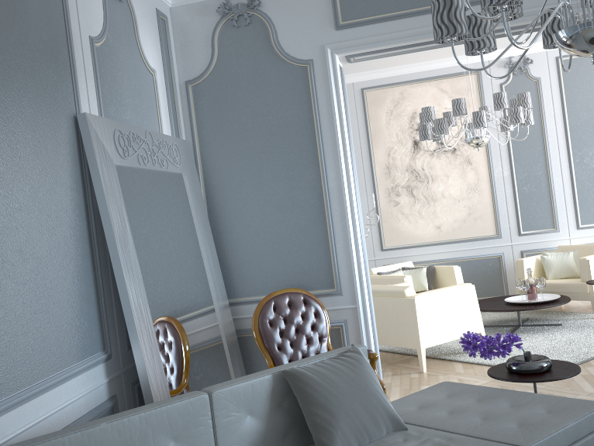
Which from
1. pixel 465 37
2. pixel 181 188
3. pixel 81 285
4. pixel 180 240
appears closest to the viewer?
pixel 465 37

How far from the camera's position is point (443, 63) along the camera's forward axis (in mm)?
7600

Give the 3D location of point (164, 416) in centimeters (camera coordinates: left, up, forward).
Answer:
(44, -65, 227)

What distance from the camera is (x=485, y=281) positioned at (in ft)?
25.0

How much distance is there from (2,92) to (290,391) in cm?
151

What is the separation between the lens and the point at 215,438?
2.40 m

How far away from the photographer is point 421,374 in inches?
199

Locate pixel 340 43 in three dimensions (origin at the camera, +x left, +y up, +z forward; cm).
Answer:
(-26, 108, 415)

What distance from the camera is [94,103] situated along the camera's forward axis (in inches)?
121

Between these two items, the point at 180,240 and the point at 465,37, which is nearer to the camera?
the point at 465,37

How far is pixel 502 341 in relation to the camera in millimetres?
3257

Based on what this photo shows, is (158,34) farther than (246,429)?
Yes

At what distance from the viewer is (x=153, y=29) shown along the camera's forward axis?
396 centimetres

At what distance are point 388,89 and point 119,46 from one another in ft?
15.5

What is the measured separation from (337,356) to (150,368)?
79 centimetres

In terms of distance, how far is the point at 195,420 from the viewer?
2350 millimetres

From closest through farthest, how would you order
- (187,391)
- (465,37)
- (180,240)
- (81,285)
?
(465,37)
(81,285)
(187,391)
(180,240)

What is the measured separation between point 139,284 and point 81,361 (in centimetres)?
45

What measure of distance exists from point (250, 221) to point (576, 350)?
2686 mm

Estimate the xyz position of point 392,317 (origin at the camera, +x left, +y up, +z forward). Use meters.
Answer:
(-0.73, -0.73, 5.32)

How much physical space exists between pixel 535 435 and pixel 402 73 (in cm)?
572

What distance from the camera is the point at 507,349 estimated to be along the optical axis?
10.7ft
